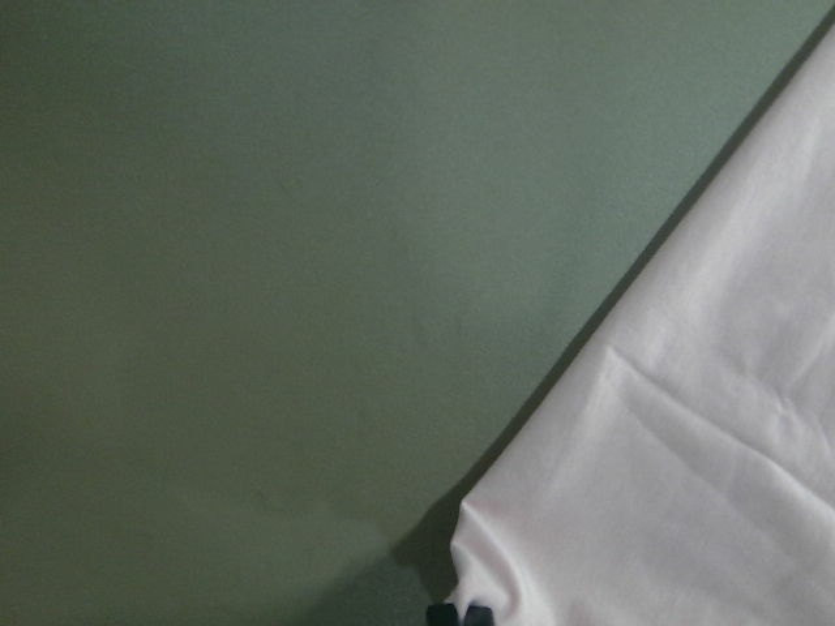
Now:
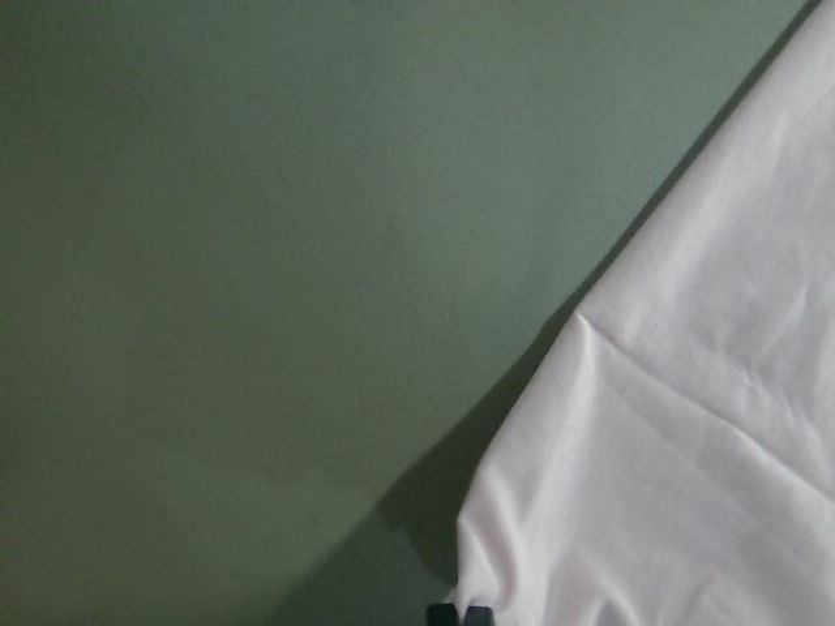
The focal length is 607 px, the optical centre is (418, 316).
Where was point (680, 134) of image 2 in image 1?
[705, 142]
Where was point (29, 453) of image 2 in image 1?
out of view
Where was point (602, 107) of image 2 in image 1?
[621, 111]
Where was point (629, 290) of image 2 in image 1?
[652, 308]
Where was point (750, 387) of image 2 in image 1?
[784, 415]
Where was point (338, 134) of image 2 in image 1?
[337, 138]
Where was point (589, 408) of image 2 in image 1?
[609, 438]
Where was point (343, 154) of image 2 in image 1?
[342, 159]
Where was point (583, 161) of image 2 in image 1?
[602, 168]
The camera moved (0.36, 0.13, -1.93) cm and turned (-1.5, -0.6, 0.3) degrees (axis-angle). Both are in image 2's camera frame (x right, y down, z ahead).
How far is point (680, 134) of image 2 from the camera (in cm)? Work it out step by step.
Same point in image 1: (705, 142)
Lens distortion: small
Without the rotation = (705, 142) rotated by (1.5, 0.6, -0.3) degrees = (714, 122)
Parallax in x = 714 - 680 = 34 px
Pixels from centre = 714 - 418 = 296 px
Depth = (focal length · move right - pixels from centre · move ahead) / parallax = (607 · 0.36 - 296 · (-1.93)) / 34 = (218.52 - (-571.28)) / 34 = 789.8 / 34 = 23.2 cm
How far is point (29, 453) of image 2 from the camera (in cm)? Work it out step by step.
Same point in image 1: out of view, so can't triangulate
Depth ≈ 20.8 cm
